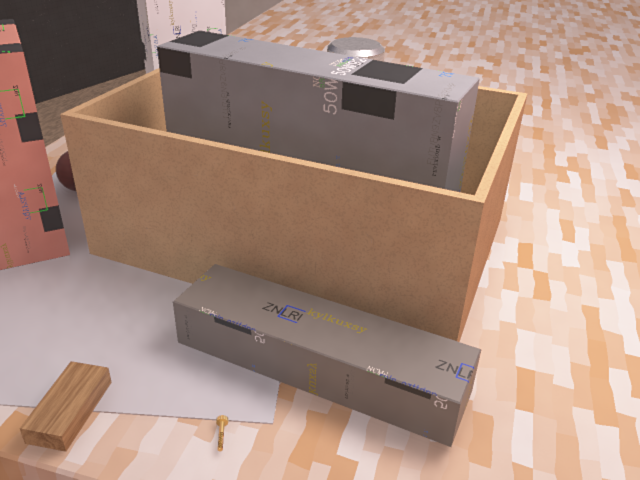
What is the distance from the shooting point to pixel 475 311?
458 mm

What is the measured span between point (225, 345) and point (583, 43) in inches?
38.18

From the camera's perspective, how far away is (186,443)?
1.154ft

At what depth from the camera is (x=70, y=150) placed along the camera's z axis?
1.493 feet

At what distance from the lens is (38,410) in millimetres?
351

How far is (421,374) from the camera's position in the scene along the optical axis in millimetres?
350

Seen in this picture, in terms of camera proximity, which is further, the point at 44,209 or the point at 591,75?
the point at 591,75

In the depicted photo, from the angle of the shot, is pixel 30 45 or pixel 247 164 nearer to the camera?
pixel 247 164

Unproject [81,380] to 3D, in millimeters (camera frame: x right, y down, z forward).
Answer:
(-143, 84, 371)

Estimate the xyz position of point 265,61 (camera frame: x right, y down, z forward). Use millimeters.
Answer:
(-37, -120, 417)

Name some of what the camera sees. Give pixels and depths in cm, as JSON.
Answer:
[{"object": "bolt", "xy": [221, 424], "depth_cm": 35.8}]

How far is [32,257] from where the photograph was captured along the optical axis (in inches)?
19.26

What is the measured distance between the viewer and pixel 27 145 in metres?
0.445

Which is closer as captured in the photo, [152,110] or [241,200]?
[241,200]

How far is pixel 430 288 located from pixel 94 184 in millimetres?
259

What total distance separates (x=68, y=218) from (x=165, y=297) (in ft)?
0.507

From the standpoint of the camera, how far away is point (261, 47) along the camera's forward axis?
44.5cm

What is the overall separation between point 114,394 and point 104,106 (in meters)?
0.220
